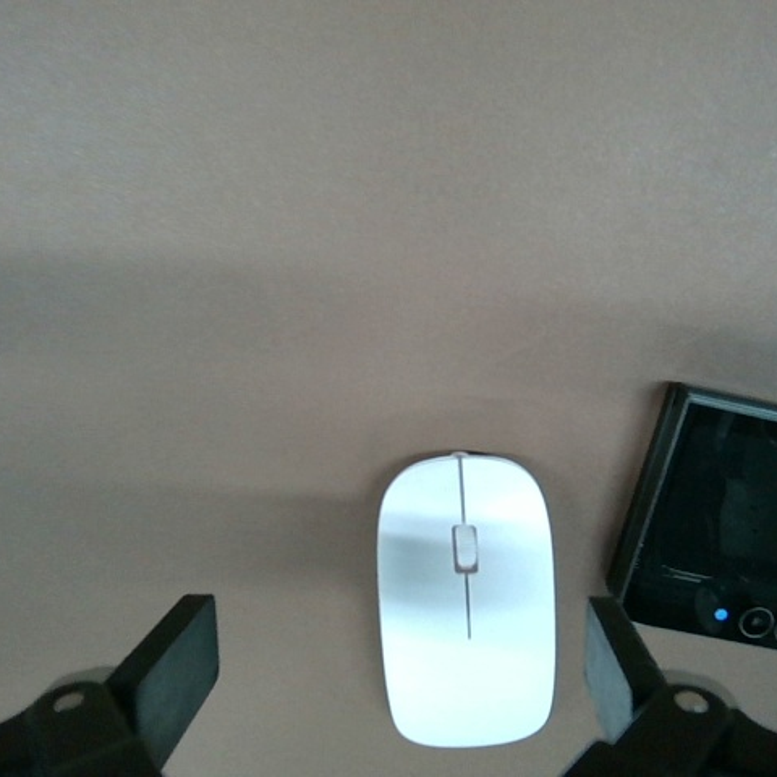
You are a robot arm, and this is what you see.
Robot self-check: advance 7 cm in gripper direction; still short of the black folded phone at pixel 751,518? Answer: no
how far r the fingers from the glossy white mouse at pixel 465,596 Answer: roughly 3.8 cm
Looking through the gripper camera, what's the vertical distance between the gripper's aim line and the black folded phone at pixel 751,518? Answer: Around 1.9 cm up, I think.
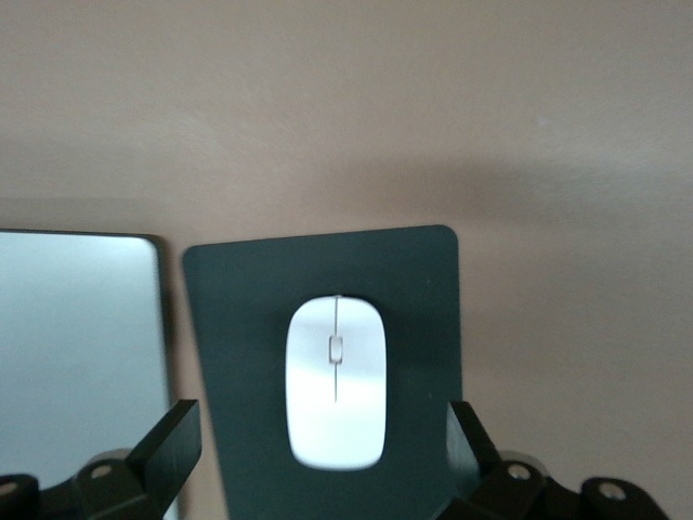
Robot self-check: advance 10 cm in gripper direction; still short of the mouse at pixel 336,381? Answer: no
